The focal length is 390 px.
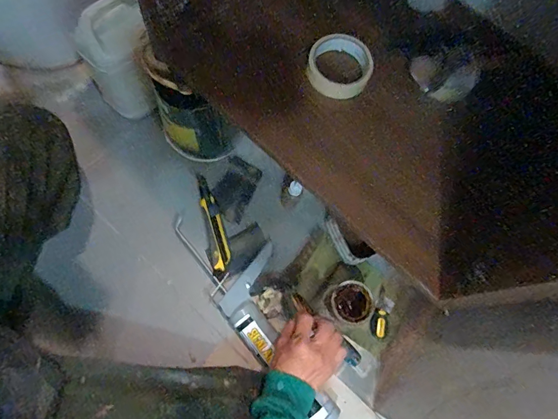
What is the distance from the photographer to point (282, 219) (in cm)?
76.5

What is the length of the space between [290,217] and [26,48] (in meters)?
0.590

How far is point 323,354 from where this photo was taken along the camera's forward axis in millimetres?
541

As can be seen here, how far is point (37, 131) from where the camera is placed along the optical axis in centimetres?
52.7

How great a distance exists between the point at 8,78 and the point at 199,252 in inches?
20.34

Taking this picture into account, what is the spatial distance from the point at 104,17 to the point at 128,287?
444 mm

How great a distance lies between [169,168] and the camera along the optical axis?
0.772 meters

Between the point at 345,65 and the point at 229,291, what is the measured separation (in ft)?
1.366

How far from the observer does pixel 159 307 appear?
0.700m

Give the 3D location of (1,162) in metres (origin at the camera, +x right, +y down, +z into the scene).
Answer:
(-0.355, -0.060, 0.501)

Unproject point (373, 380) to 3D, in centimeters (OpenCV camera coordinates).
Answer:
(17.0, 30.9, 70.8)

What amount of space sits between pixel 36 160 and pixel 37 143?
23 millimetres

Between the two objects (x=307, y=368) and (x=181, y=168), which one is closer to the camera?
(x=307, y=368)

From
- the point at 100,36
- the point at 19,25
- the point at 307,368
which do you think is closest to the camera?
the point at 307,368

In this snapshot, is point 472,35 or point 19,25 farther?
point 19,25

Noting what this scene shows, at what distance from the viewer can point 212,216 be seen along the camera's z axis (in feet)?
2.388

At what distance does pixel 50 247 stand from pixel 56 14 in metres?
0.418

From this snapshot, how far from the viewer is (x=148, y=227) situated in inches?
28.79

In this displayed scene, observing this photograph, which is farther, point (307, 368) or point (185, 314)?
point (185, 314)

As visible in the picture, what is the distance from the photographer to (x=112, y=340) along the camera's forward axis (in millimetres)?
680

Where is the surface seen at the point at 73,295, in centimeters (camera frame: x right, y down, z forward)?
(-35.6, 14.9, 67.9)

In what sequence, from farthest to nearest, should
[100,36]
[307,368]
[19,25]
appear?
[19,25] → [100,36] → [307,368]

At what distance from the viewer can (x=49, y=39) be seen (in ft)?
2.444
